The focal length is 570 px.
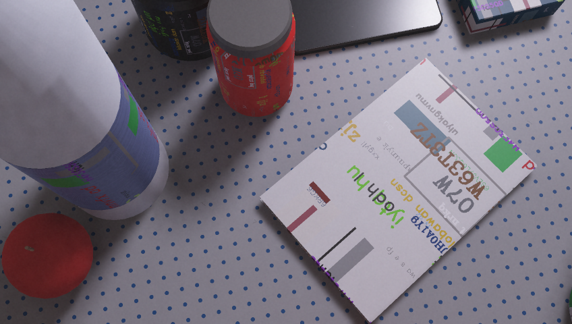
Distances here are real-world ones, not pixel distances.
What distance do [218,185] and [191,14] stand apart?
14.3 centimetres

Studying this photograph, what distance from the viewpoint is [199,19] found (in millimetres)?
455

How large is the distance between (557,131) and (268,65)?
274 millimetres

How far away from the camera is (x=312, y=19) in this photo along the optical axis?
1.725ft

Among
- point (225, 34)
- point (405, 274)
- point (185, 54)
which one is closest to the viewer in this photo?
point (225, 34)

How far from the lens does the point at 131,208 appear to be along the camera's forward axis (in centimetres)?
45.8

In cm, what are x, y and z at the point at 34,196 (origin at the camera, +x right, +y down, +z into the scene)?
(-21.4, 3.0, 48.4)

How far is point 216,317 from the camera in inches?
17.96

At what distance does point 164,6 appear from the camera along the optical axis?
1.426 ft

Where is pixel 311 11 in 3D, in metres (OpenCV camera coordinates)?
(0.024, -0.139, 0.528)

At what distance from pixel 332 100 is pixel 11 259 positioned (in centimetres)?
28.9

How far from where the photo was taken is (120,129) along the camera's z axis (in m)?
0.352

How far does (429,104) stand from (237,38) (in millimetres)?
196

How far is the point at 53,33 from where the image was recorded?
0.257m

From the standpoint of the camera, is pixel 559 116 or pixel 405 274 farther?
pixel 559 116

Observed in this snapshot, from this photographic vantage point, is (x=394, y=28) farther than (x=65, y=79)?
Yes

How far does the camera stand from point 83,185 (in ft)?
1.227
